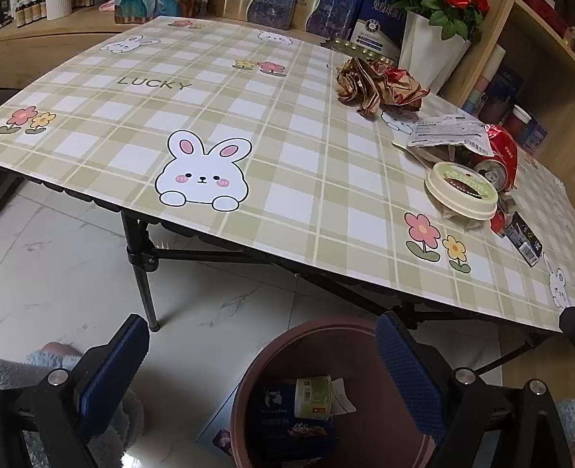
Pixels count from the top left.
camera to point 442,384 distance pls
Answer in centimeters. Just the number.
6.8

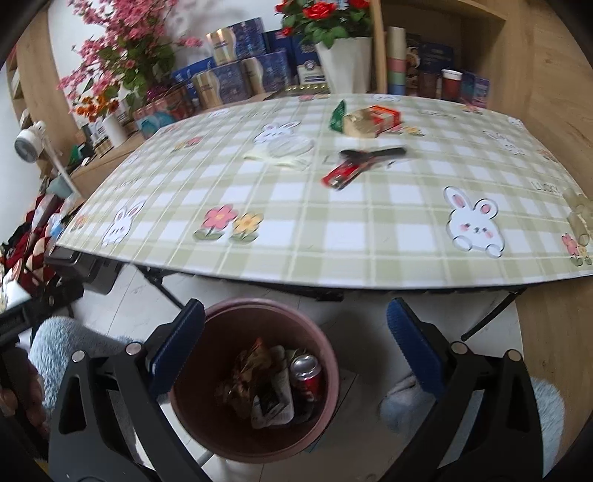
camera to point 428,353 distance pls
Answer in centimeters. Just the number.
6.5

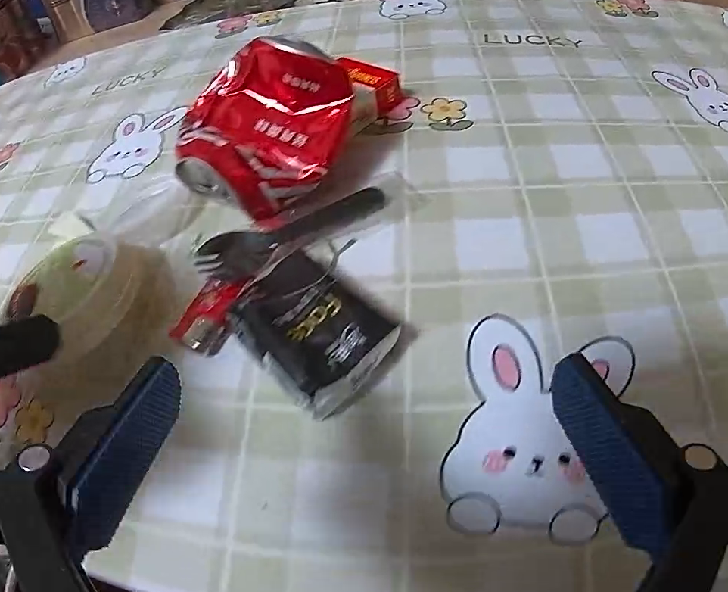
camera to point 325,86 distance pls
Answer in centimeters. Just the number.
23.2

